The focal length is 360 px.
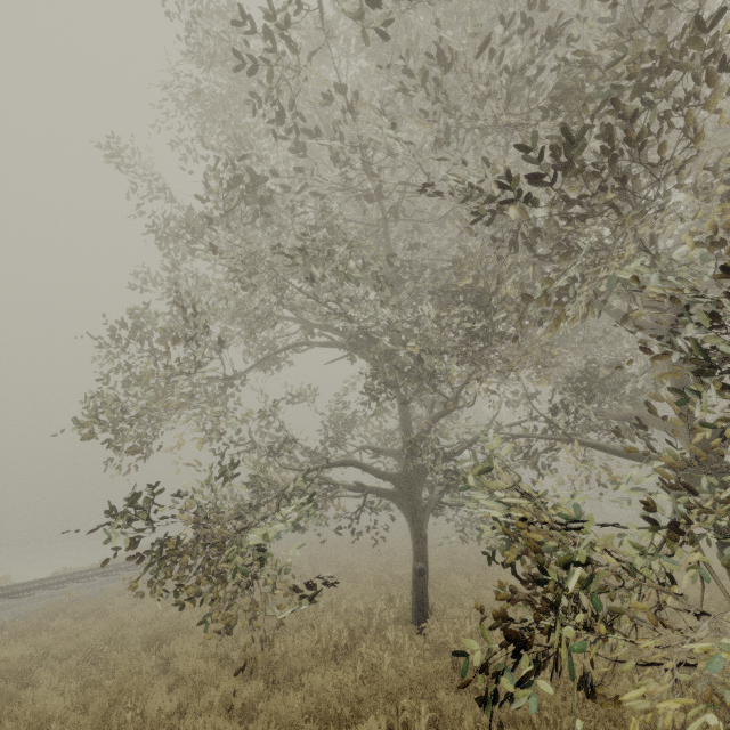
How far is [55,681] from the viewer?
21.8 feet

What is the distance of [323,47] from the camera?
29.1 feet

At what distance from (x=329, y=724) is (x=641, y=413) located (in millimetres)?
7341

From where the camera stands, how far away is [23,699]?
20.4 ft

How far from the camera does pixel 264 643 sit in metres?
6.83

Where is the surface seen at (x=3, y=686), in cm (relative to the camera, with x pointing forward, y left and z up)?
(615, 609, -541)

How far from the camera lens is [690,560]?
10.0ft

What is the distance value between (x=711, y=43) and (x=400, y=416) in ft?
28.0

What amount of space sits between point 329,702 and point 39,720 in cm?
421

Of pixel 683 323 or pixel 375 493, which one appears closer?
pixel 683 323

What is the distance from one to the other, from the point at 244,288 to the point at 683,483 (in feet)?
24.3

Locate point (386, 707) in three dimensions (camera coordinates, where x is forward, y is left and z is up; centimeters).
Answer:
(509, -29, -478)

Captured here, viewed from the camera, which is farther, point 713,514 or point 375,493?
point 375,493

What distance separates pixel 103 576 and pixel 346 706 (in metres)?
16.4

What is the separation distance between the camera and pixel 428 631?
24.9 feet

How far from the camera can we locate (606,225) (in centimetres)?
381

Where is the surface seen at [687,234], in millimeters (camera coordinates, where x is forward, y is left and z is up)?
(2898, -2559, 1037)

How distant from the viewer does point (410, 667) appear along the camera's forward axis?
6.04m

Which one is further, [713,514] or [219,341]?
[219,341]

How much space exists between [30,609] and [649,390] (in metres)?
19.2

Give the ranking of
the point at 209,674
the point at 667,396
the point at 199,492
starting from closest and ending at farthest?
the point at 667,396, the point at 209,674, the point at 199,492

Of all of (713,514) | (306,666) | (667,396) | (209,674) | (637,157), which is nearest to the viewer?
(713,514)
